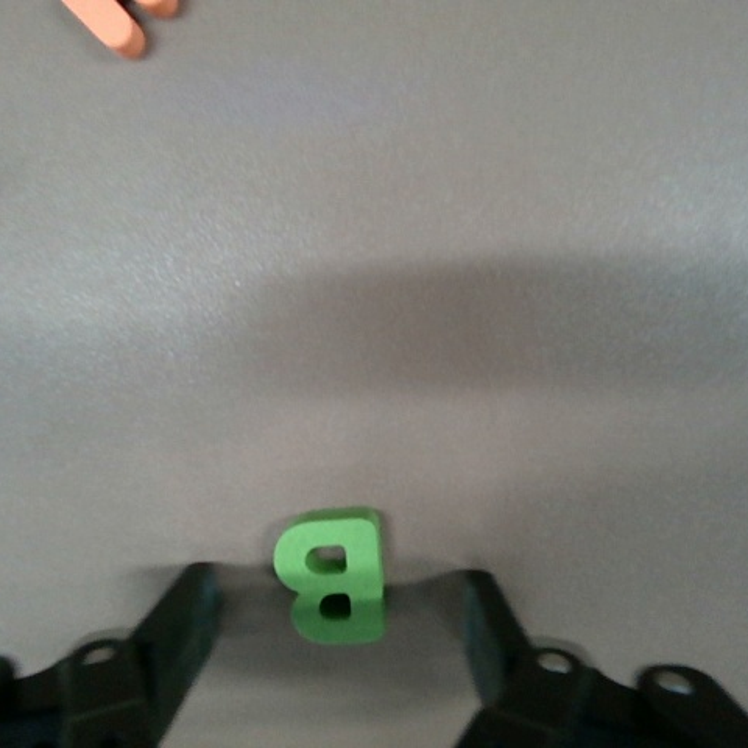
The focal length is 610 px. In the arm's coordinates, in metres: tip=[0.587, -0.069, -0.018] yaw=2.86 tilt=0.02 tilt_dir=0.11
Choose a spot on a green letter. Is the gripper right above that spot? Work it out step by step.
Green letter: at (338, 608)
Going straight down, the gripper lands at: (339, 608)
Offset right in the image ~ 0.002 m
Offset up in the image ~ 0.009 m
Image right, in the arm's axes = (cos(yaw), sin(yaw)) = (cos(2.86), sin(2.86)) = (-0.961, 0.278)
Image up, in the arm's axes = (-sin(yaw), cos(yaw)) = (-0.278, -0.961)
Move = offset right * image right + offset up * image up = 0.002 * (-0.961, 0.278) + 0.009 * (-0.278, -0.961) = (-0.004, -0.008) m
New position = tip + move = (0.587, -0.069) + (-0.004, -0.008) = (0.583, -0.077) m
Distance to move = sqrt((-0.004)**2 + (-0.008)**2) = 0.009 m
Lined up (within 0.02 m)? 0.009 < 0.02, so yes
